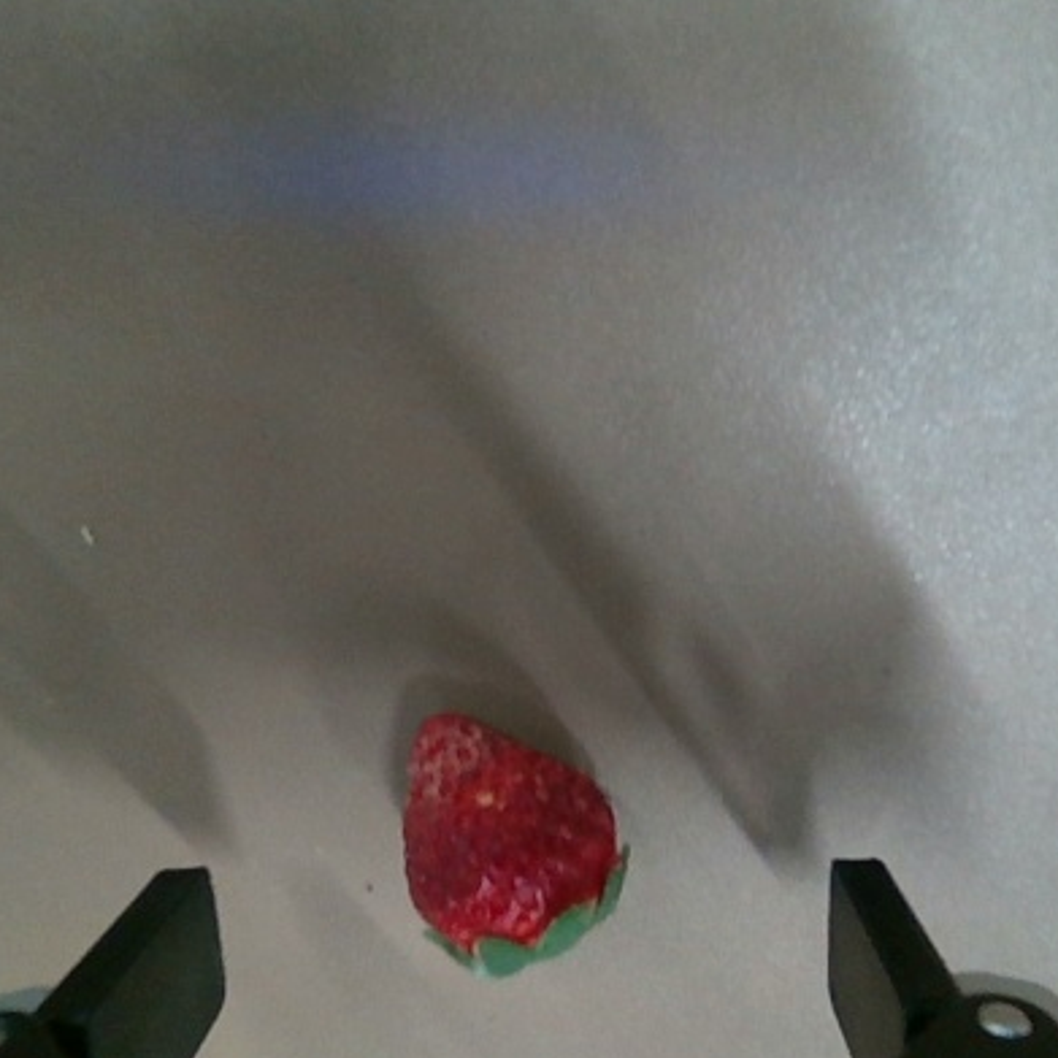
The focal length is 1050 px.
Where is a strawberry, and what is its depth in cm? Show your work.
Location: (515, 864)
Opposite edges: (407, 810), (609, 908)
Size in pixels = √((609 − 407)² + (908 − 810)²) = 225 px
True size ≈ 3.3 cm
Distance from the camera = focal length × true size / size in pixels = 1050 × 3.3 / 225 = 15.4 cm
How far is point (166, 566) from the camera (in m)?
0.150
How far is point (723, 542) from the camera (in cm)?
14.3
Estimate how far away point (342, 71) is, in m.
0.126
